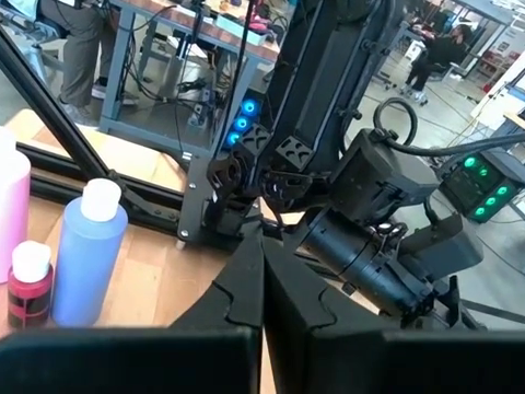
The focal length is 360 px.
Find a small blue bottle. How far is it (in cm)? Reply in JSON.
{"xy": [95, 219], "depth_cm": 27.4}
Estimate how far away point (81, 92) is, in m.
1.946
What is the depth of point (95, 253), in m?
0.279
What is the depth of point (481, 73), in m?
4.538
